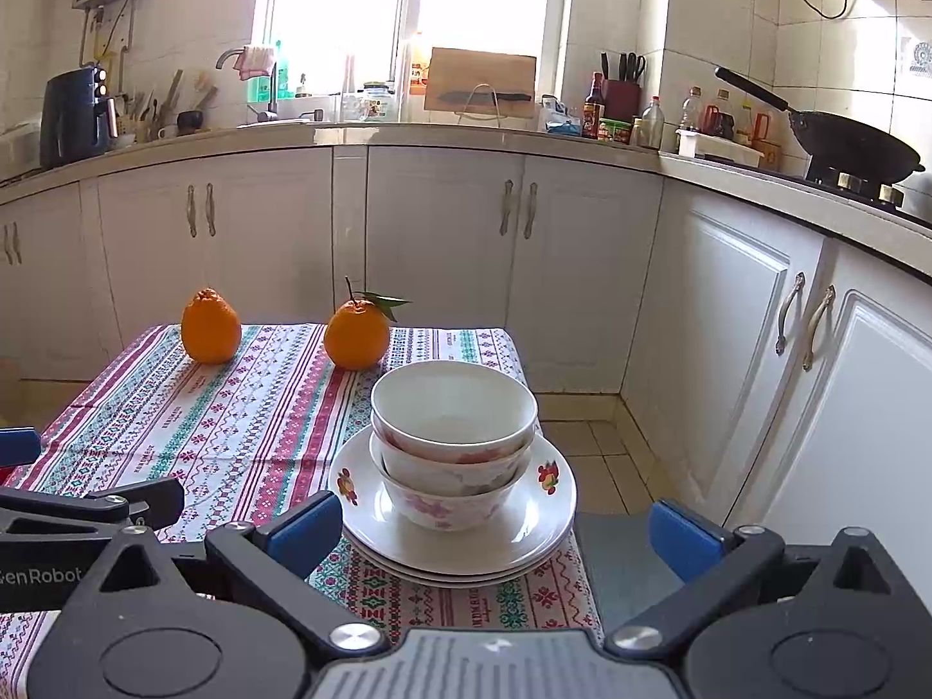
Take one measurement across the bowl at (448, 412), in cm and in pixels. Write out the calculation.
True size ≈ 10.8 cm
Opposite edges: (370, 404), (535, 421)
Apparent size = sqrt((535 - 370)^2 + (421 - 404)^2) = 166 px
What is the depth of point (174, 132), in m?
1.23
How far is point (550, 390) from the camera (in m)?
1.44
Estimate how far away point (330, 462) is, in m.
0.41
